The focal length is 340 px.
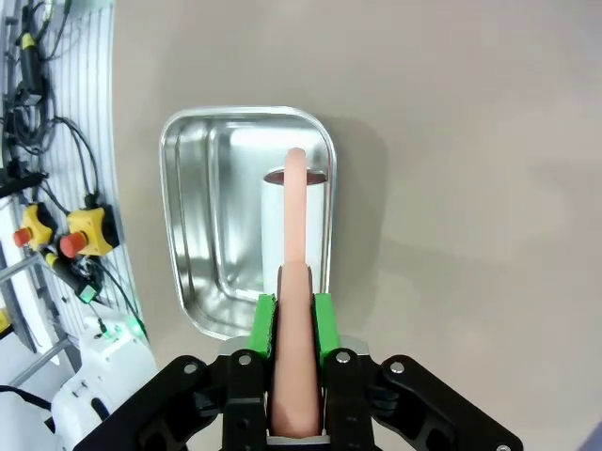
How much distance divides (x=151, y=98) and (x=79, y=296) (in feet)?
1.621

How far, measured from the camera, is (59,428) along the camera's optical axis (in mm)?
415

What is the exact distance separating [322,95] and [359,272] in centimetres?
14.4

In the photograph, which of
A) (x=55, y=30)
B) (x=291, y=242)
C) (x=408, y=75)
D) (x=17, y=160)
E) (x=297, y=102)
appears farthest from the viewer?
(x=17, y=160)

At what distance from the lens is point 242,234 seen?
0.297m

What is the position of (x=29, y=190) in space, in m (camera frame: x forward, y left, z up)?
(0.611, 0.637, 0.098)

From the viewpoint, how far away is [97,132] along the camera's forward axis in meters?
0.498

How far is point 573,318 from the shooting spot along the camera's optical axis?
8.93 inches

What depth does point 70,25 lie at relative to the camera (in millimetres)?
445

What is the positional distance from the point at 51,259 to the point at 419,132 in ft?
2.474

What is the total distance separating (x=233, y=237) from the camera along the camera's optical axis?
300mm

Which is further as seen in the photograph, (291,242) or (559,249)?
(559,249)

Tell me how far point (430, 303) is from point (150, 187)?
281mm

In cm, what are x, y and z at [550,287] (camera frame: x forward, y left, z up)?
(22.7, -20.7, -4.7)

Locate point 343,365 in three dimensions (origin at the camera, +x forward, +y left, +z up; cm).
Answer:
(10.1, -1.3, -4.2)

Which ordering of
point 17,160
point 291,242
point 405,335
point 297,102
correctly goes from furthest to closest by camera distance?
point 17,160
point 405,335
point 297,102
point 291,242

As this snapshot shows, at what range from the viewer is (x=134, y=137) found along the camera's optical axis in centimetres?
29.8

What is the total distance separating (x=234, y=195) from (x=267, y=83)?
99 millimetres

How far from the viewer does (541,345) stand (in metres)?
0.245

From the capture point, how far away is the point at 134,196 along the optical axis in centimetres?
32.3

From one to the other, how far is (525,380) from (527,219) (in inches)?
6.69

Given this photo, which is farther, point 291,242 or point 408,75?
point 408,75
